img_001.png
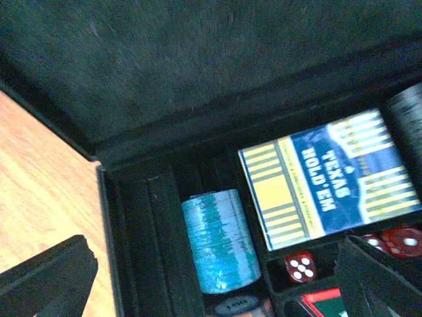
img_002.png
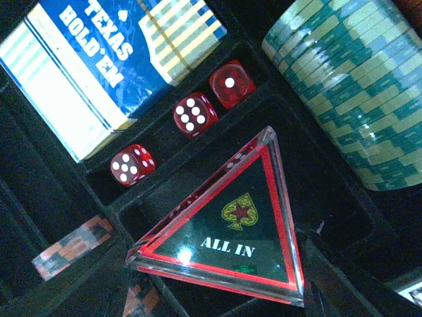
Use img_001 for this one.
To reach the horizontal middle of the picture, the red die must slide left.
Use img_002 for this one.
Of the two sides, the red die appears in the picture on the left.
